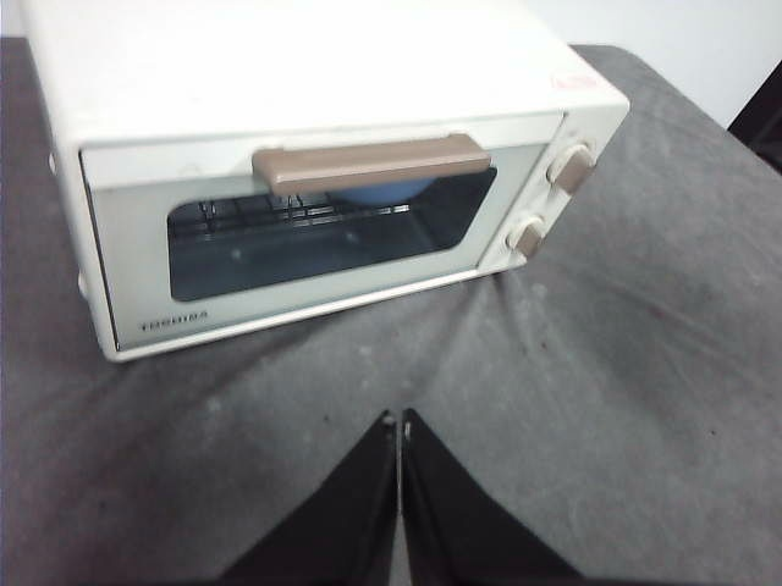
Is the separation between the handle @ (x=340, y=167) and the tool tip below 9.2 cm? no
